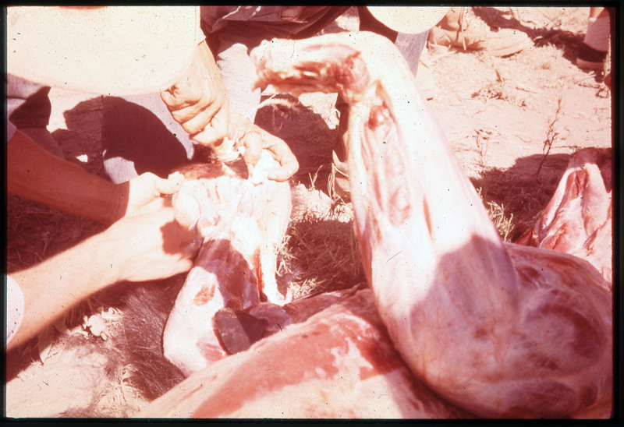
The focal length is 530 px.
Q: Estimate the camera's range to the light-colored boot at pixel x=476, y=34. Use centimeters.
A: Approximately 132.0 centimeters.
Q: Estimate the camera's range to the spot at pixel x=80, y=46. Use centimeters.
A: Approximately 51.0 centimeters.
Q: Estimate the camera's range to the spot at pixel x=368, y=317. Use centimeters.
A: Approximately 51.6 centimeters.
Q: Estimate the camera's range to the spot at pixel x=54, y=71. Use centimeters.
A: Approximately 50.9 centimeters.
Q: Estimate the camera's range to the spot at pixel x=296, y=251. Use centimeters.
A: Approximately 80.8 centimeters.
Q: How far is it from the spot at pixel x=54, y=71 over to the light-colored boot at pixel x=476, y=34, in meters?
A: It's about 1.087 meters.
